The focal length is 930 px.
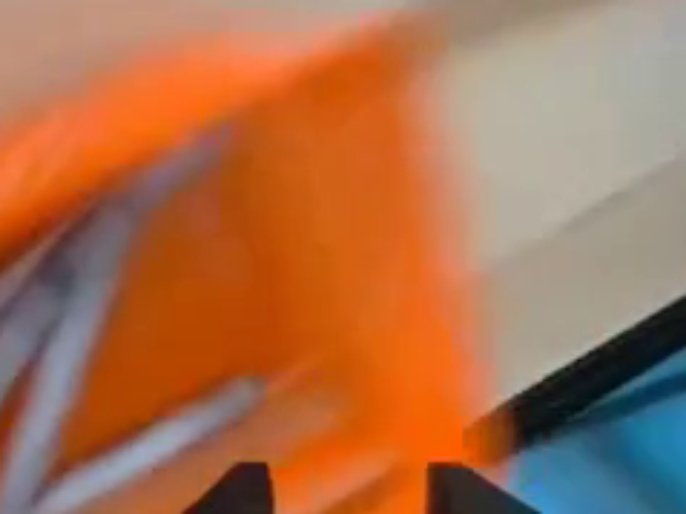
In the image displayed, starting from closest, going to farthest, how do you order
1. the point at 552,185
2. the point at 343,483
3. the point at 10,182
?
the point at 10,182 < the point at 343,483 < the point at 552,185

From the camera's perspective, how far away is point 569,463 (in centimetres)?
30.0

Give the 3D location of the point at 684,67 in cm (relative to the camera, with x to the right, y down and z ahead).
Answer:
(8.8, -4.8, 25.4)

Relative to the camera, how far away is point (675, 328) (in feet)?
1.007

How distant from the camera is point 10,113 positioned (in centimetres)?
17.4

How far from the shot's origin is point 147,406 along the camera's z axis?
0.218m

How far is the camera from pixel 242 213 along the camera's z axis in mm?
207

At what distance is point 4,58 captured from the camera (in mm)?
169

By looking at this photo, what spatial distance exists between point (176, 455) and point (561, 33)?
5.37 inches

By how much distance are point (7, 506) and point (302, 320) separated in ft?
0.267

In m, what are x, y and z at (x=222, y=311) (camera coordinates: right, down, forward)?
(-0.028, 0.013, 0.215)

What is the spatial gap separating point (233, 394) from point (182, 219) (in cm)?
5.0

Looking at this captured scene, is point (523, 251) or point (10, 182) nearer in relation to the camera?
point (10, 182)

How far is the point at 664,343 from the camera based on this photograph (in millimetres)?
306

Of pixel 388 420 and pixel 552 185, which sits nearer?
pixel 388 420

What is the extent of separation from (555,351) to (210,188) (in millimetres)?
131

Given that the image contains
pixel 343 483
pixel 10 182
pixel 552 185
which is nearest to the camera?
pixel 10 182

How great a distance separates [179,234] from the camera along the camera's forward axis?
0.202 metres

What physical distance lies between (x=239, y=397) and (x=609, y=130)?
0.118 m

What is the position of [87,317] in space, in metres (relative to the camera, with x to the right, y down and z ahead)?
(-0.055, 0.013, 0.195)

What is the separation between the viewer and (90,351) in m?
0.200
